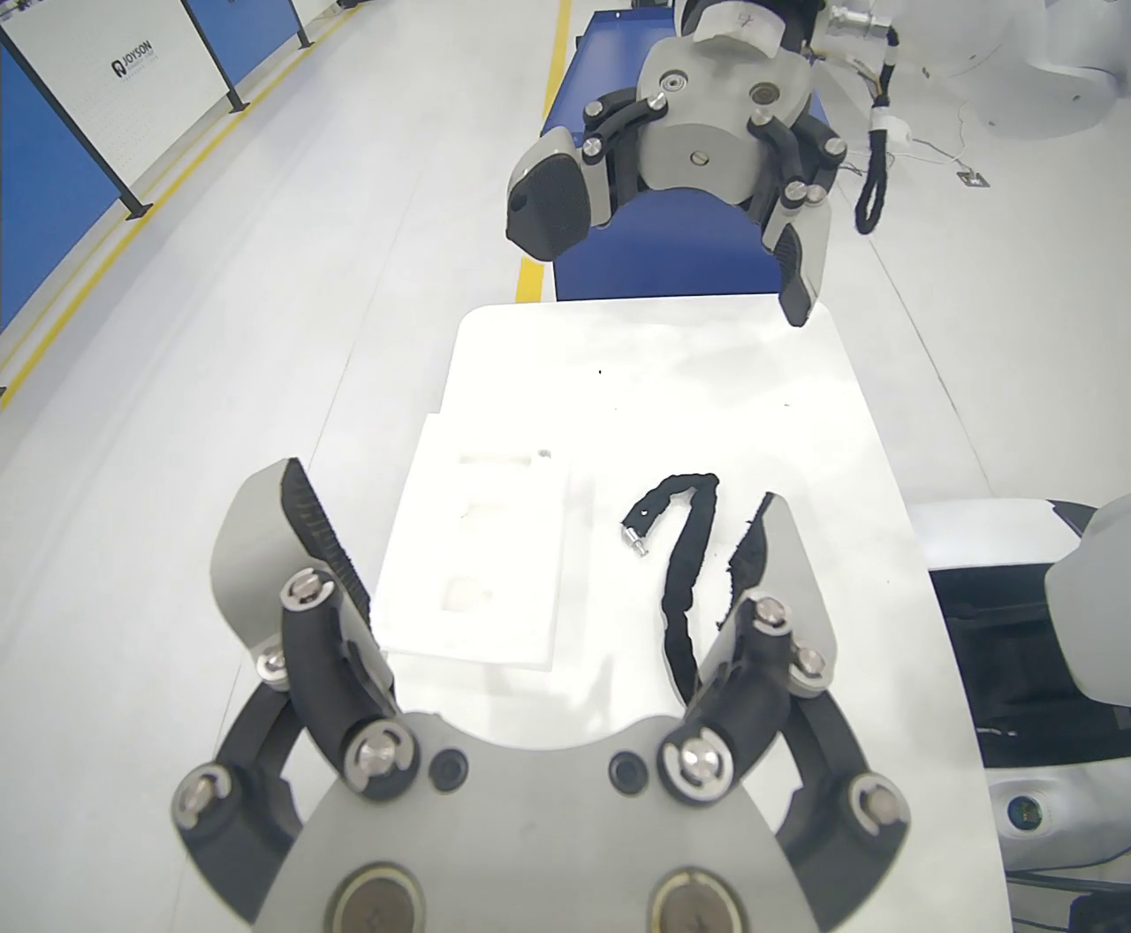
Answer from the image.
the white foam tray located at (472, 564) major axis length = 291 millimetres.
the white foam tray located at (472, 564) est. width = 204 millimetres.
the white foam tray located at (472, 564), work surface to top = 41 millimetres.
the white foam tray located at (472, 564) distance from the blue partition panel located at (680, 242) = 598 millimetres.
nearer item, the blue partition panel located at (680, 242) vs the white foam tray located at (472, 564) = The white foam tray.
